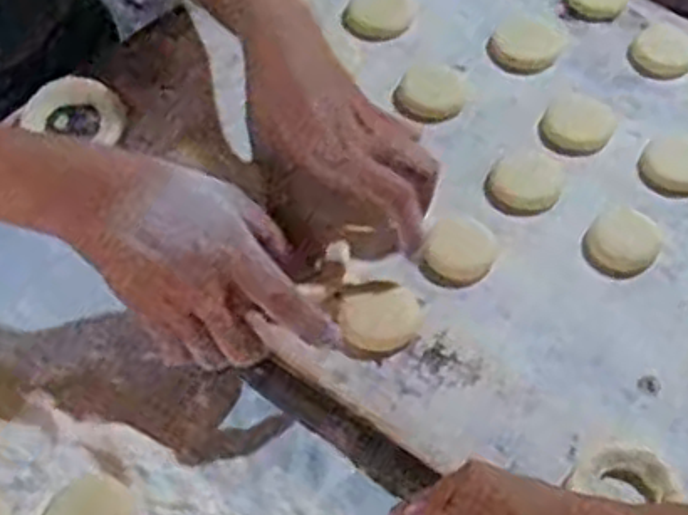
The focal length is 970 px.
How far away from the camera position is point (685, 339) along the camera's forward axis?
0.565 m

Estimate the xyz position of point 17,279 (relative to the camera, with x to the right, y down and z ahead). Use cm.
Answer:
(-20.4, 1.4, 63.7)

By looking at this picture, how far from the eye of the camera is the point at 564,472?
1.715 ft

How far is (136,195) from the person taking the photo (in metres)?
0.544

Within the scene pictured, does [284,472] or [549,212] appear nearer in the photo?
[284,472]

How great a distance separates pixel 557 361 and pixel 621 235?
0.339 feet

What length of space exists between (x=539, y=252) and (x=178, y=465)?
25.0cm

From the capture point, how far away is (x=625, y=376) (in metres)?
0.554

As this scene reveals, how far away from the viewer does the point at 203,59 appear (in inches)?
28.11

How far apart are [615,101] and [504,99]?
0.262 feet

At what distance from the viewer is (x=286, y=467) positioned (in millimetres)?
554

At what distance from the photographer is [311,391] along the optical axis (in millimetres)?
577

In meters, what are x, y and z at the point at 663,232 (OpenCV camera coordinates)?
(0.206, -0.016, 0.609)

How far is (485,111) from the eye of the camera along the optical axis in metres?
0.676

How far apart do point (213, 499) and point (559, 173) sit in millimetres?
303

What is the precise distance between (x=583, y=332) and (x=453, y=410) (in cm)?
9.5

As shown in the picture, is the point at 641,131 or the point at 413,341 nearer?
the point at 413,341

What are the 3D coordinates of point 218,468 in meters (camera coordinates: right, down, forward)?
(-0.069, 0.119, 0.554)

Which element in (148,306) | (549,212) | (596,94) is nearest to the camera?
(148,306)

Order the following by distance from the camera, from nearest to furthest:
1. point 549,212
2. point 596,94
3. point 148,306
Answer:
point 148,306
point 549,212
point 596,94

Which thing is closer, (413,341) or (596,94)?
(413,341)

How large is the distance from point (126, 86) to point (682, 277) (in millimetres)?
399

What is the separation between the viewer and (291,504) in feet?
1.779
